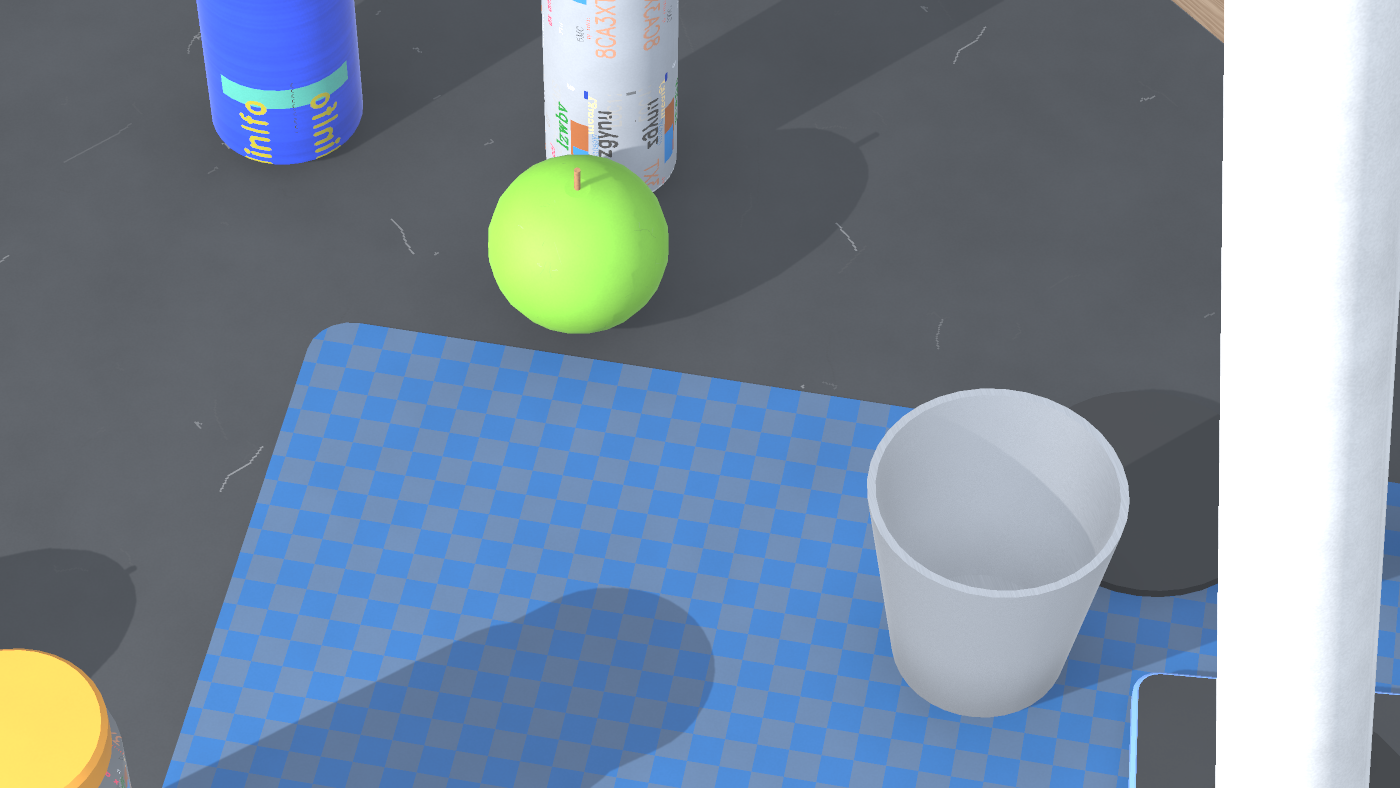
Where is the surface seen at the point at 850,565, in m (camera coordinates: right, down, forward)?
(0.056, 0.064, 1.345)

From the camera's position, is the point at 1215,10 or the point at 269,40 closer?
the point at 269,40

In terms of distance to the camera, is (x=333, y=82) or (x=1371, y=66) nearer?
(x=1371, y=66)

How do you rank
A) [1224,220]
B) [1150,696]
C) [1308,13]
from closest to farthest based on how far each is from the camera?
[1308,13]
[1224,220]
[1150,696]

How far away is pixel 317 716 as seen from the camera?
1.300 meters

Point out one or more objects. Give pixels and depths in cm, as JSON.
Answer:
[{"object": "cup", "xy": [991, 528], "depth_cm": 132.1}]

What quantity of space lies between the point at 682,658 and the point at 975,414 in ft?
0.465

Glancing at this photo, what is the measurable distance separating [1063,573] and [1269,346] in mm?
409

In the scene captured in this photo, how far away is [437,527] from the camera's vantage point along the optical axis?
1353mm

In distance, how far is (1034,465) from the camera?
129.4 cm

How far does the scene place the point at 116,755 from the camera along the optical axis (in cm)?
115.6

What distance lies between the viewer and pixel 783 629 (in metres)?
1.326

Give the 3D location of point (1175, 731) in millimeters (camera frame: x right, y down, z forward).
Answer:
(170, 121, 1291)

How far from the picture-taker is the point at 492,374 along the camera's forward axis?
140.0 centimetres

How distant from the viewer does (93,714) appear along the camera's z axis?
114.4 centimetres

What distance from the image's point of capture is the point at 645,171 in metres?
1.442

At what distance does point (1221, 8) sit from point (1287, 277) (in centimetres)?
189.6

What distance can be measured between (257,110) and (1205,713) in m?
0.446
